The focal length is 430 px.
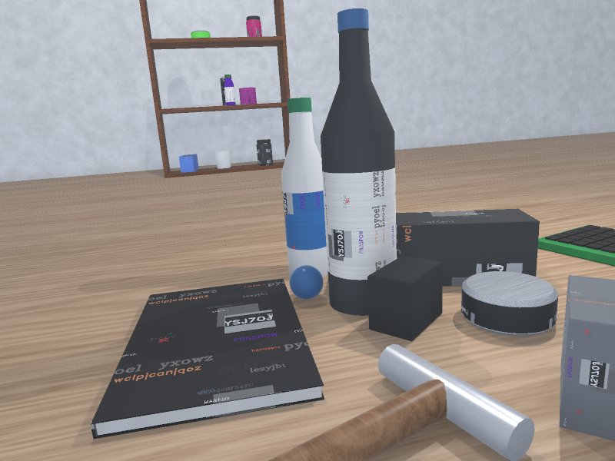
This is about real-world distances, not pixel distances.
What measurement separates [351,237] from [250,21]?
6.023ft

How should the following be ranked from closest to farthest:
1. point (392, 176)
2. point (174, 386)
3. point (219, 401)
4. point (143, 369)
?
point (219, 401), point (174, 386), point (143, 369), point (392, 176)

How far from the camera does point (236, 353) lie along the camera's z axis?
36.8cm

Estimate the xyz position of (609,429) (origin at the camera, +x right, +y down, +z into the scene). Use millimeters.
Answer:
(183, 121, 262)

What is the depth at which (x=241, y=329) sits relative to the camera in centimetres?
41.1

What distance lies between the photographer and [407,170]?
1.658 m

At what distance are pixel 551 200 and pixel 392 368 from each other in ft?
2.683

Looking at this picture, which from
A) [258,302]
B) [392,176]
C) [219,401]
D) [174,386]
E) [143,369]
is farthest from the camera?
[258,302]

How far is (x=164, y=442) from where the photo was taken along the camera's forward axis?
28.6 centimetres

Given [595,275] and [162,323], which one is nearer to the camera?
[162,323]

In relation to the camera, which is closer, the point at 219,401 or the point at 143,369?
the point at 219,401

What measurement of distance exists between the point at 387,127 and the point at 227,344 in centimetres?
25.4

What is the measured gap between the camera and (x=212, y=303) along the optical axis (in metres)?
0.478

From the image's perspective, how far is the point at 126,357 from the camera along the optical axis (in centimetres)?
37.4

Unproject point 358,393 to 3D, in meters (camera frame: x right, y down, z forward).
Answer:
(0.039, 0.123, 0.325)

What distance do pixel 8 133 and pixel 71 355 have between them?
2.398 meters

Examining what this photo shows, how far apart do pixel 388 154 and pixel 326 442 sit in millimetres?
275

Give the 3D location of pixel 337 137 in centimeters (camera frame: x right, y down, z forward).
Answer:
(2.9, -9.0, 41.6)

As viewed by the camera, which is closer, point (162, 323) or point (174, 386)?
point (174, 386)

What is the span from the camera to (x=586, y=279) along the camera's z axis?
0.315 meters

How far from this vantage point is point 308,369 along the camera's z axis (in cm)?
33.8

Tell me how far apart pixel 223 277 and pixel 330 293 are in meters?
0.188

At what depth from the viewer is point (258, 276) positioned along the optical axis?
591 mm
